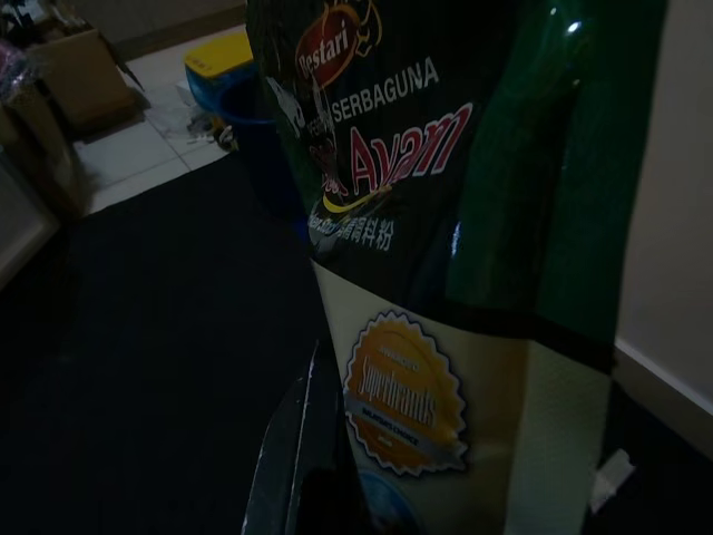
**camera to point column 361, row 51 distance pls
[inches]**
~2.5 inches

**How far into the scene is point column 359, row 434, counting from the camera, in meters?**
~0.067 meters

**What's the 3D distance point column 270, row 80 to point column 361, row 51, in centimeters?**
~2.9 centimeters

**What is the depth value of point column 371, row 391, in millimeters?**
~65 millimeters

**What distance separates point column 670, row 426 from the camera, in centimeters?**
~73.3 centimeters

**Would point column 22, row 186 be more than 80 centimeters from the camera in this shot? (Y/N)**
Y

